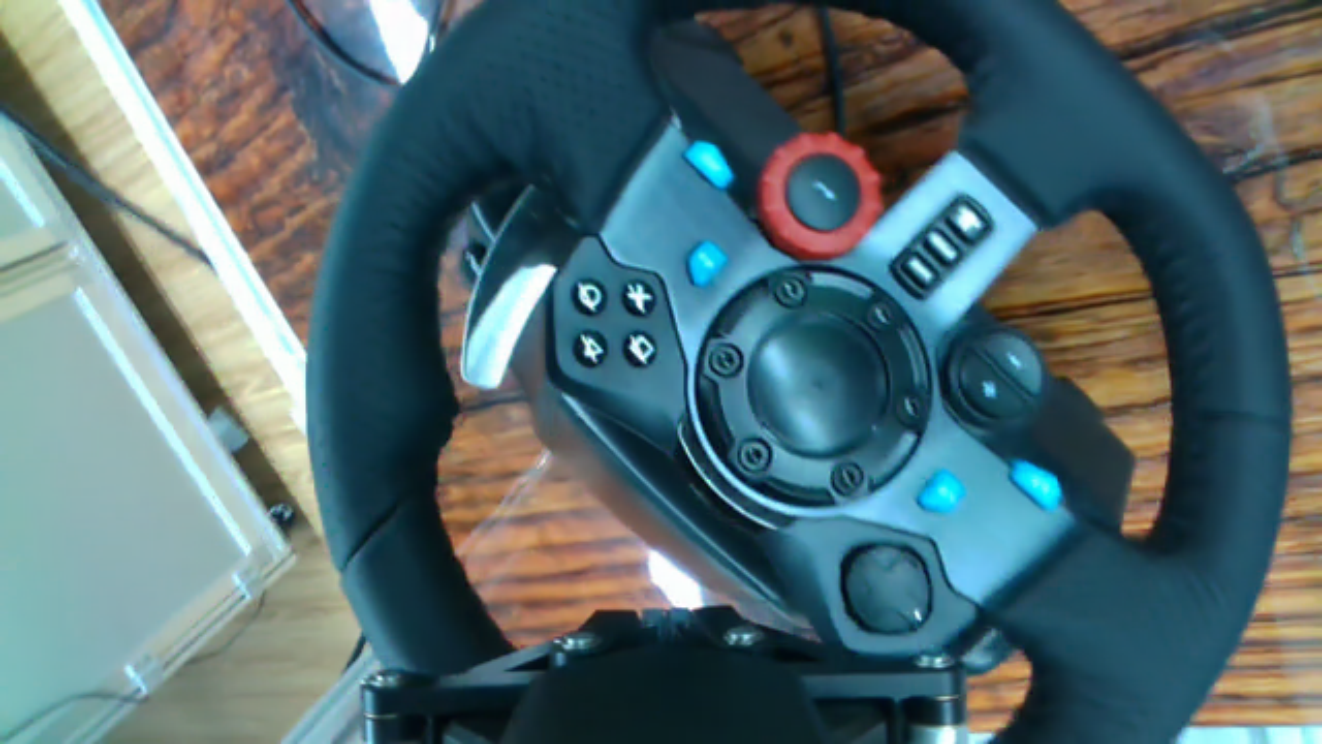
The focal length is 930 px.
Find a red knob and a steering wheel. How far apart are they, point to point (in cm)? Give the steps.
Red knob: pixel (819, 189), depth ≈ 26.7 cm
Steering wheel: pixel (529, 104), depth ≈ 25.0 cm
Difference across the image ≈ 8.2 cm
Depth difference = 26.7 − 25.0 = 1.7 cm
Distance = √(difference across the image² + depth difference²) = √(8.2² + 1.7²) = 8.4 cm
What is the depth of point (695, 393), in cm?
26.9
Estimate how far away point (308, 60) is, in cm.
49.2
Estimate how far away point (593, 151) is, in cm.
25.8
